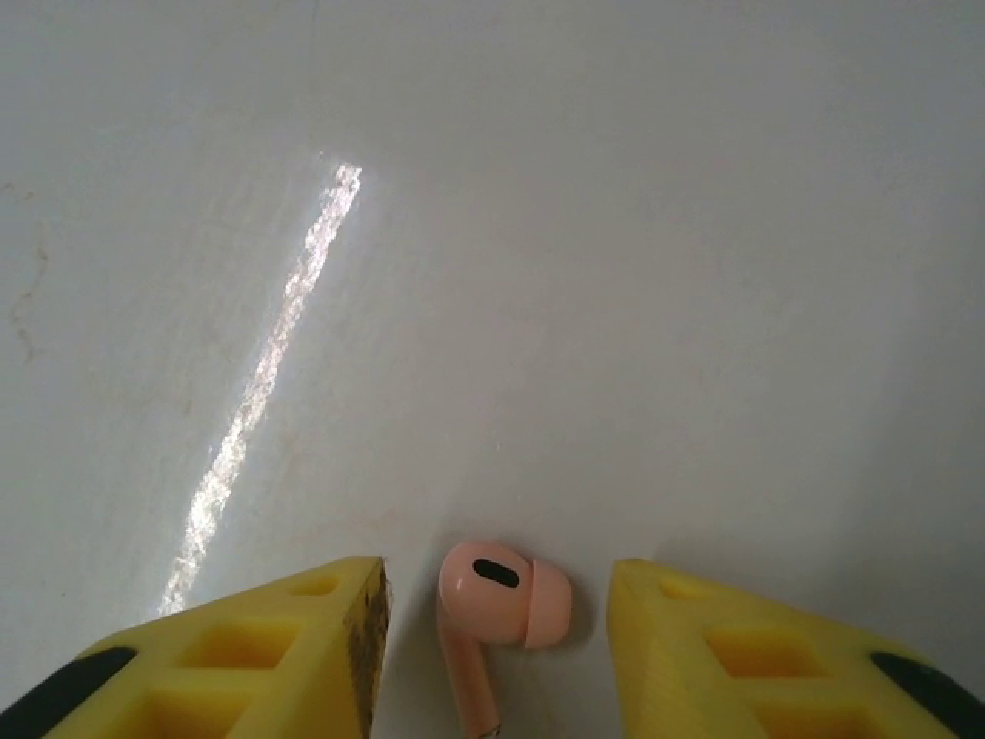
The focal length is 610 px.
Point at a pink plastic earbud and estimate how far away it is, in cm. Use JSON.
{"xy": [497, 599], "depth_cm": 9.4}
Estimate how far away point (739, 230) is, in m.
0.104
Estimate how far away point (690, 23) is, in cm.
10.8
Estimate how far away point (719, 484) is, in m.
0.101
